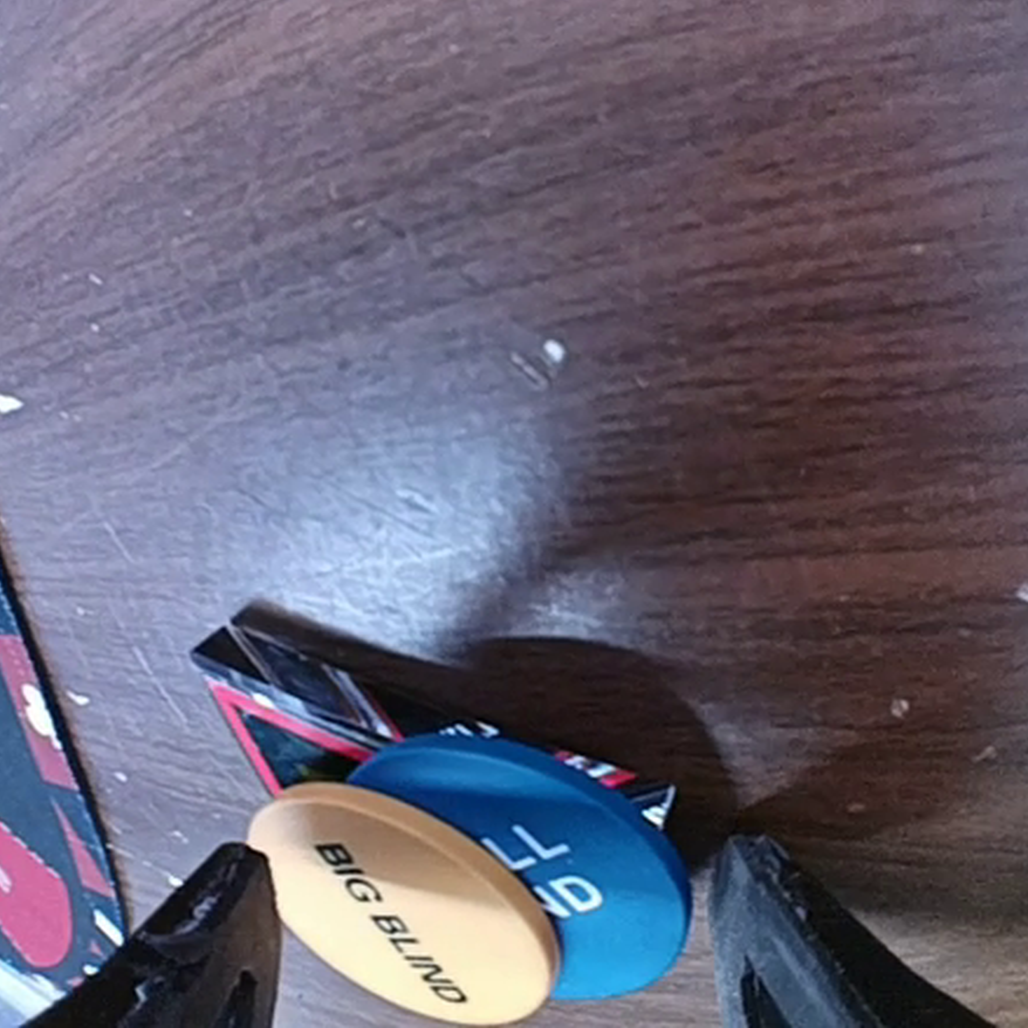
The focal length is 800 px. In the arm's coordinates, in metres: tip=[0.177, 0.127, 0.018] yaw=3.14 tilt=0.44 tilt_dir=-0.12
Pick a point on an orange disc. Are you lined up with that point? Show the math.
Orange disc: pixel (389, 893)
Going straight down, the gripper lands at: (494, 886)
Error right in the picture ≈ -0.012 m
Error up in the picture ≈ -0.002 m
Picture right, in the arm's axes = (cos(yaw), sin(yaw)) = (cos(3.14), sin(3.14)) = (-1.000, 0.002)
Picture up, in the arm's axes = (-sin(yaw), cos(yaw)) = (-0.002, -1.000)
Move = error right * picture right + error up * picture up = -0.012 * (-1.000, 0.002) + (-0.002) * (-0.002, -1.000) = (0.012, 0.002) m
New position = tip + move = (0.177, 0.127) + (0.012, 0.002) = (0.189, 0.129) m
Length of the move = sqrt(0.012^2 + 0.002^2) = 0.012 m
Lined up (within 0.02 m)? 0.012 < 0.02, so yes
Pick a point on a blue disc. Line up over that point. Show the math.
Blue disc: pixel (577, 841)
Going straight down, the gripper lands at: (494, 886)
Error right in the picture ≈ 0.011 m
Error up in the picture ≈ 0.014 m
Picture right, in the arm's axes = (cos(yaw), sin(yaw)) = (cos(3.14), sin(3.14)) = (-1.000, 0.002)
Picture up, in the arm's axes = (-sin(yaw), cos(yaw)) = (-0.002, -1.000)
Move = error right * picture right + error up * picture up = 0.011 * (-1.000, 0.002) + 0.014 * (-0.002, -1.000) = (-0.011, -0.014) m
New position = tip + move = (0.177, 0.127) + (-0.011, -0.014) = (0.166, 0.113) m
Length of the move = sqrt((-0.011)^2 + (-0.014)^2) = 0.018 m
Already lined up (within 0.02 m)? 0.018 < 0.02, so yes
